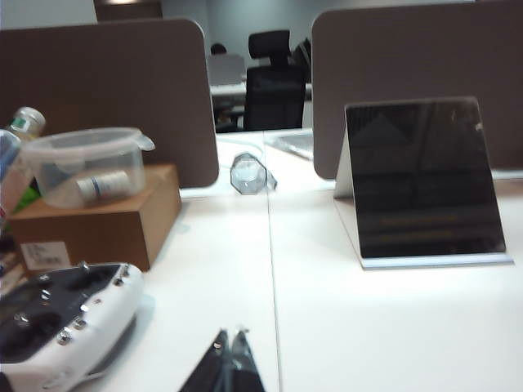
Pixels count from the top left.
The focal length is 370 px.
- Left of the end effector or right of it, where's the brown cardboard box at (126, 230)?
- Left
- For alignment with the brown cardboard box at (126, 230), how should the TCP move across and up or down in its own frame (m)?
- Left by 0.186m, then down by 0.203m
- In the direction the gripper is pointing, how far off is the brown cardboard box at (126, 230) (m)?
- 0.350m
